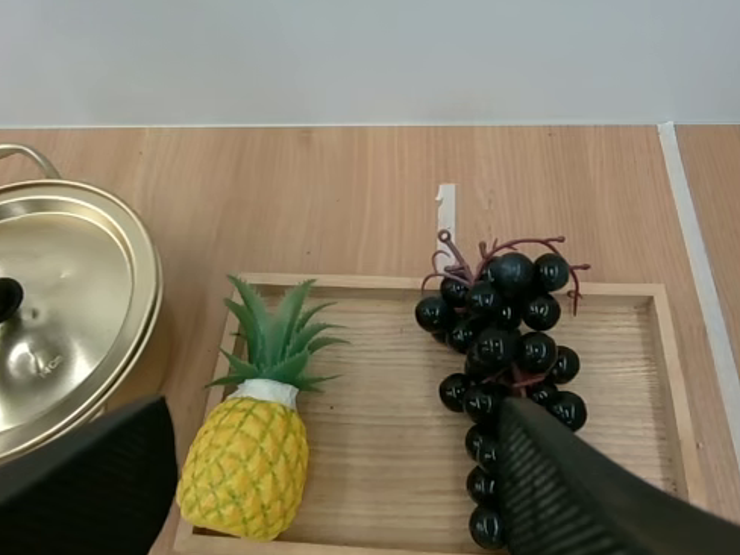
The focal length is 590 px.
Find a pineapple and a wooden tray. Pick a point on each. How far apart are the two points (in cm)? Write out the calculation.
Pineapple: at (244, 469), depth ≈ 26.6 cm
Wooden tray: at (387, 504), depth ≈ 30.7 cm
Difference in the image plane ≈ 7.1 cm
Depth difference = 30.7 - 26.6 = 4.1 cm
Total distance = √(difference in the image plane² + depth difference²) = √(7.1² + 4.1²) = 8.2 cm
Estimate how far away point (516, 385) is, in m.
0.30
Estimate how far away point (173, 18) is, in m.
0.39
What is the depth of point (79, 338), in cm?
29.9
